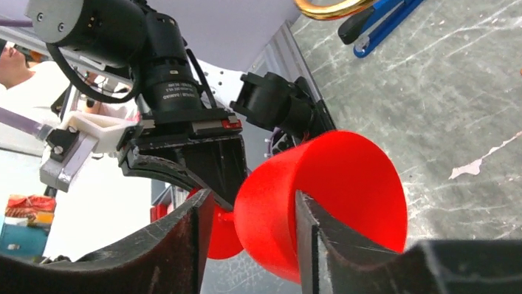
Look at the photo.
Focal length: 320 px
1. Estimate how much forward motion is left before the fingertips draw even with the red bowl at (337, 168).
1.7 centimetres.
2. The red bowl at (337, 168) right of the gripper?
Yes.
